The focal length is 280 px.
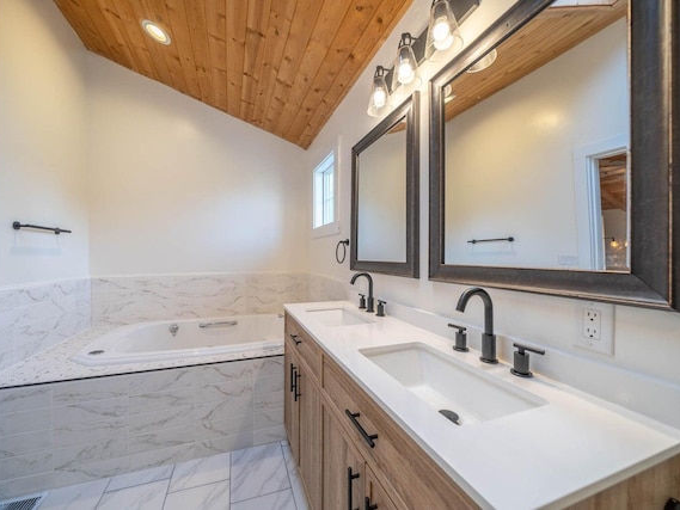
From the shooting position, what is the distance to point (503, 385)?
0.75 meters

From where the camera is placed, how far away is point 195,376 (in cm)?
163

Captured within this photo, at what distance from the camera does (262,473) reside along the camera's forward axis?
5.07ft

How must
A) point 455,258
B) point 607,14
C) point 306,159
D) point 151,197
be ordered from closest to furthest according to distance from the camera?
point 607,14, point 455,258, point 151,197, point 306,159

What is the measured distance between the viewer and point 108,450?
4.81 ft

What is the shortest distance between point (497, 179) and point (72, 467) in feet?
7.97

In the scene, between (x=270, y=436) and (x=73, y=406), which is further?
(x=270, y=436)

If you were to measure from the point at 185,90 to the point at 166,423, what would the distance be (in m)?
2.82

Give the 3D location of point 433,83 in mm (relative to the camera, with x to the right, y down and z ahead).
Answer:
(380, -711, 1158)

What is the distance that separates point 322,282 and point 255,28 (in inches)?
73.9

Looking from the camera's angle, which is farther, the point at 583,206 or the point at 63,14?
the point at 63,14

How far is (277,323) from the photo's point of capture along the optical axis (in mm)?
2767

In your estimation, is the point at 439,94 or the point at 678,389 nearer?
the point at 678,389

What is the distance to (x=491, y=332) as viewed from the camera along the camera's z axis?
2.78 feet

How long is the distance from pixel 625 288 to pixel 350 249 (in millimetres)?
1429

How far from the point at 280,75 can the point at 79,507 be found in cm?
273

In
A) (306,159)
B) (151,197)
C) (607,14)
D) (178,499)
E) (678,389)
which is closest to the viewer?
(678,389)

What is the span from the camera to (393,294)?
1.48m

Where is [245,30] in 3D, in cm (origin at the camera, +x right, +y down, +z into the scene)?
(-58, -137, 166)

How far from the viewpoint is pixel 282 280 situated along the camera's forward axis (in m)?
3.04

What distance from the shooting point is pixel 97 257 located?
2382mm

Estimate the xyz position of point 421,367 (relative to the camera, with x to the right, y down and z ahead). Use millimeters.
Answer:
(295, 414, 1029)

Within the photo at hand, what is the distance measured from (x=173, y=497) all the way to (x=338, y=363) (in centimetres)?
132
